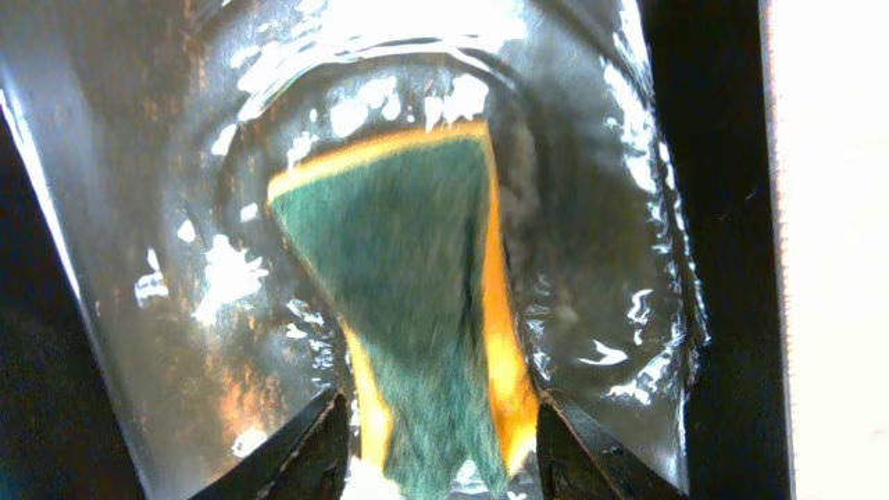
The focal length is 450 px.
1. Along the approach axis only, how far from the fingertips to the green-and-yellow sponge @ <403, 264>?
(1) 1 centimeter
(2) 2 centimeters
2
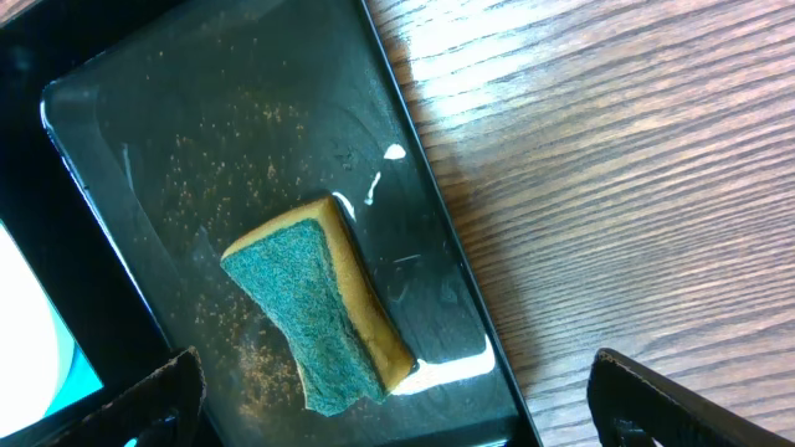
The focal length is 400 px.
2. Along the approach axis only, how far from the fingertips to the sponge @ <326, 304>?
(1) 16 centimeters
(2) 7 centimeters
2
